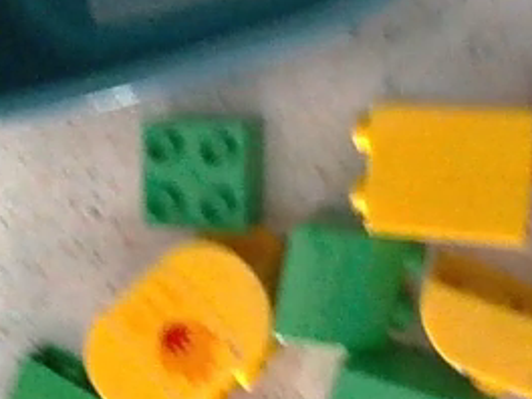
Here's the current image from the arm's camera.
Seen from the wrist camera, is moving the square yellow brick at (x=450, y=168) toward the small green plastic brick at (x=202, y=162) a move to the right or to the left? left
Can you confirm whether the small green plastic brick at (x=202, y=162) is narrower than 5 cm? yes
